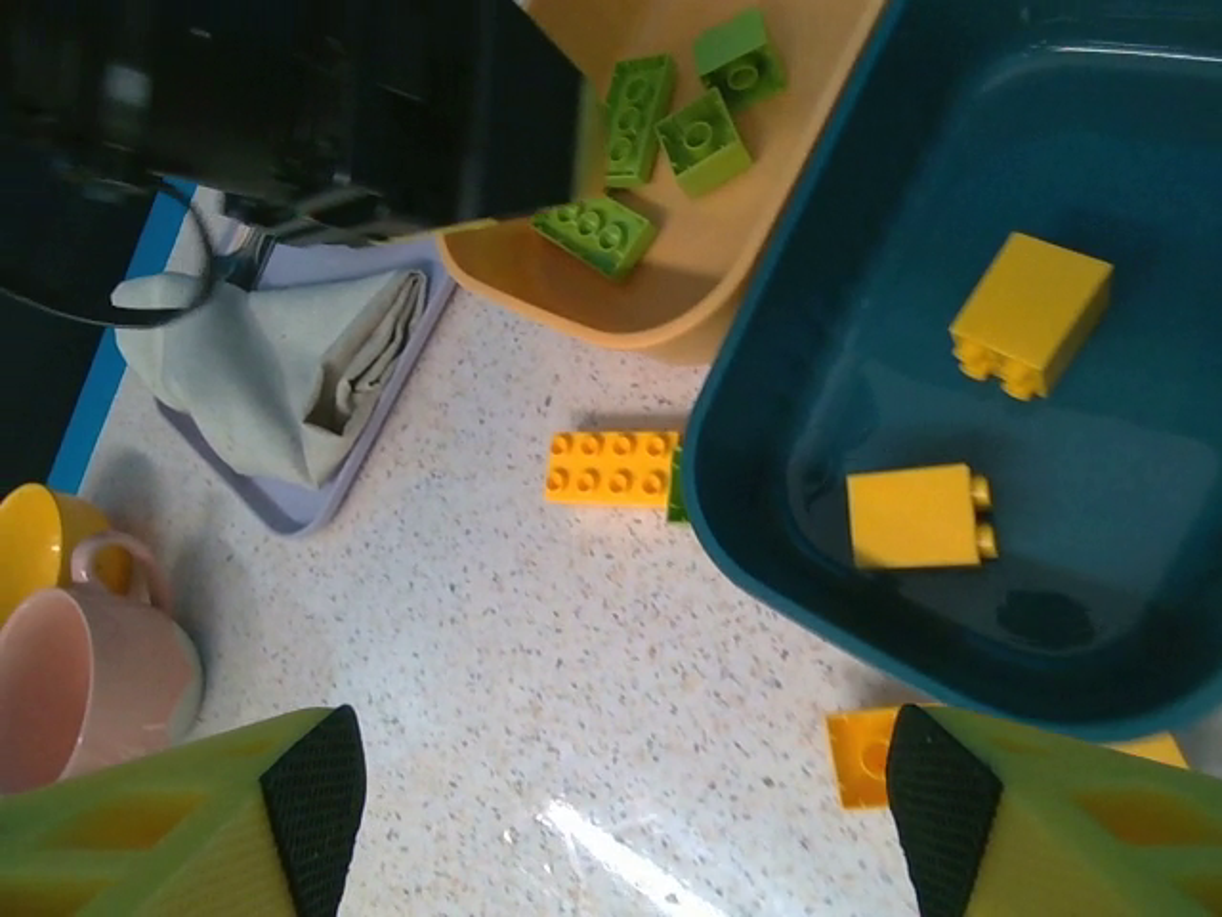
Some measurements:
more distant: the long yellow lego at (860, 736) or the small green lego at (707, 151): the small green lego
the small green lego at (707, 151) measured width: 3.1 centimeters
nearer of the yellow brick at (596, 469) and the square yellow lego at (1033, 310): the square yellow lego
